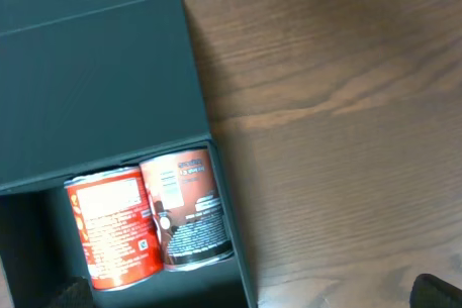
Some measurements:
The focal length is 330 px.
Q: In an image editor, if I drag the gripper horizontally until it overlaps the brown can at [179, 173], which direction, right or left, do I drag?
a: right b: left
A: b
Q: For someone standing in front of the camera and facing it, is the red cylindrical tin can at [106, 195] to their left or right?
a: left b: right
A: b
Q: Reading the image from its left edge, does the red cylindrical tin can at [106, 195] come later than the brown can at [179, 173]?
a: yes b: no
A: b
